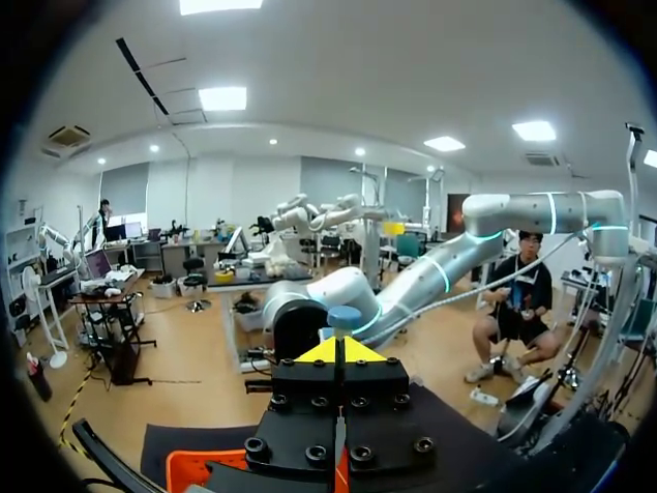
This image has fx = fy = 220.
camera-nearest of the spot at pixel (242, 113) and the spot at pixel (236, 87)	the spot at pixel (236, 87)
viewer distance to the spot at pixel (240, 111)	2.46 meters
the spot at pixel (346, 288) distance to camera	0.37 meters
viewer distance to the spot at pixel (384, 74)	1.65 meters
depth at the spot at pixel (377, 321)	0.38 meters
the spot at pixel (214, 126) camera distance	2.62 meters
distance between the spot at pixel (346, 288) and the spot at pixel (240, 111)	3.13 meters
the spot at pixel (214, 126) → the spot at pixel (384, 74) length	2.45 meters
